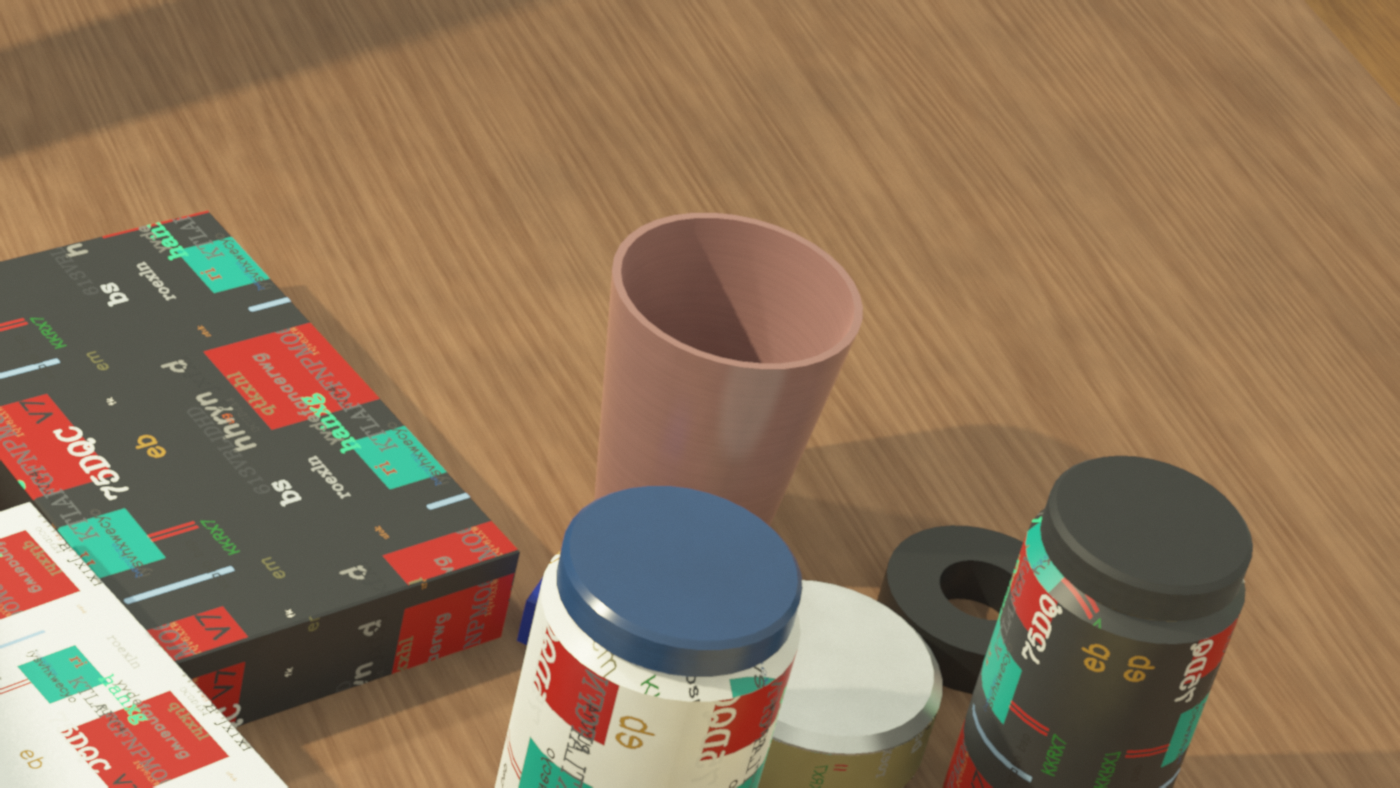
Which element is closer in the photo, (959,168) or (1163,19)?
(959,168)

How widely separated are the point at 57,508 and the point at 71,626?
8.2 centimetres

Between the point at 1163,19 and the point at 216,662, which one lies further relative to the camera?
the point at 1163,19

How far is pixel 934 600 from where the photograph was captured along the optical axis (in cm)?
130.2

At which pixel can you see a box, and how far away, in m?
(233, 472), 1.246 m

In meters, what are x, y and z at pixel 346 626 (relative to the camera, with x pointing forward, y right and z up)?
(1.211, -0.117, -0.077)

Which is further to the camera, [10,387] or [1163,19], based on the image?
[1163,19]

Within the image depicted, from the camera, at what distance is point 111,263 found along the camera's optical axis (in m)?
1.323

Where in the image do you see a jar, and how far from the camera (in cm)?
(656, 648), 109.2 cm

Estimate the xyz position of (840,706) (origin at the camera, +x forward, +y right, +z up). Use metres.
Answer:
(1.224, 0.047, -0.104)

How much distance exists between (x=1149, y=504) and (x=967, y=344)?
0.992 feet

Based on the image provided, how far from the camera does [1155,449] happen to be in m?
1.431

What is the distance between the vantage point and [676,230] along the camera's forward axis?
4.258 feet

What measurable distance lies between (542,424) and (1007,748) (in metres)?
0.260

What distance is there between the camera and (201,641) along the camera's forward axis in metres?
1.178

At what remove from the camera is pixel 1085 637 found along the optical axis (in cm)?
114.9

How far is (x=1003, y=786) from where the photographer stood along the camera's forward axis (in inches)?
47.08

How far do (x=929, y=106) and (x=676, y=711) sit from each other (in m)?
0.549

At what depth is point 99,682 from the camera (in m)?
1.124
